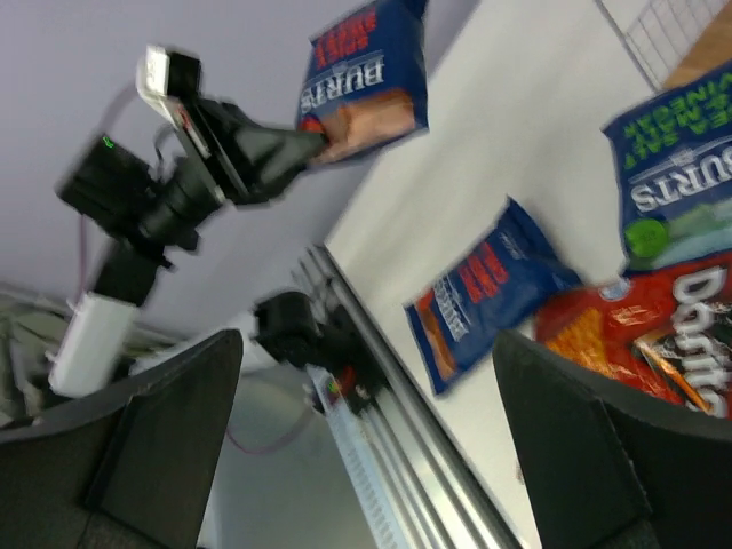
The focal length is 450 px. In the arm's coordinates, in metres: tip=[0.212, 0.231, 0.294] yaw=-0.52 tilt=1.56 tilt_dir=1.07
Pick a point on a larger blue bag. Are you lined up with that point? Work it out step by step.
Larger blue bag: at (671, 142)
Going straight down, the gripper lands at: (728, 477)
Gap right in the picture ≈ 0.083 m (measured in the arm's xy plane; from this camera angle, the point appears left of the landing spot)
Gap up in the picture ≈ 0.213 m
Picture right, in the arm's axes = (cos(yaw), sin(yaw)) = (cos(-0.52), sin(-0.52)) = (0.868, -0.497)
Picture up, in the arm's axes = (-sin(yaw), cos(yaw)) = (0.497, 0.868)
Move = gap right · picture right + gap up · picture up = 0.083 · (0.868, -0.497) + 0.213 · (0.497, 0.868) = (0.178, 0.144) m
Goal = tip + move = (0.212, 0.231) + (0.178, 0.144) = (0.390, 0.375) m
Distance to move = √(0.178² + 0.144²) = 0.229 m
Lined up (within 0.02 m)? 0.229 ≥ 0.02, so no
